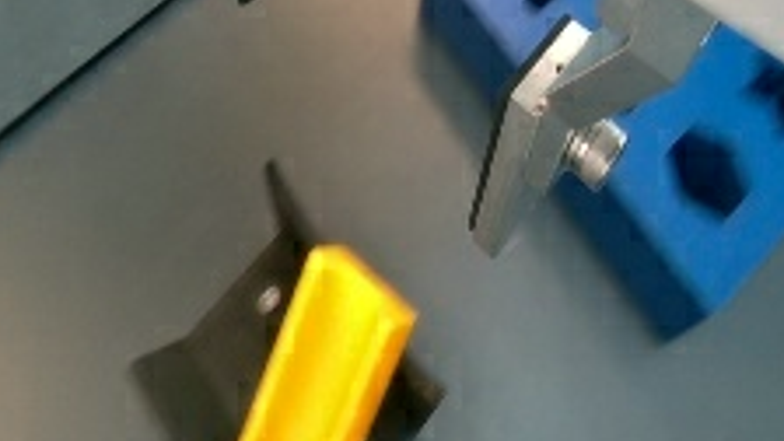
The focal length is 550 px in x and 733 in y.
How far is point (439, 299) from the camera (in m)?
0.329
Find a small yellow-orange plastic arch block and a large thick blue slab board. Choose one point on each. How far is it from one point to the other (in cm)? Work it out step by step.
Small yellow-orange plastic arch block: pixel (341, 341), depth: about 25.6 cm
Large thick blue slab board: pixel (701, 190), depth: about 33.2 cm
Gap across the image: about 22.7 cm
Depth gap = 33.2 - 25.6 = 7.6 cm
Straight-line distance = sqrt(gap across the image^2 + depth gap^2) = sqrt(22.7^2 + 7.6^2) = 23.9 cm
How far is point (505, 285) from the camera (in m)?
0.332
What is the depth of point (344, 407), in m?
0.239
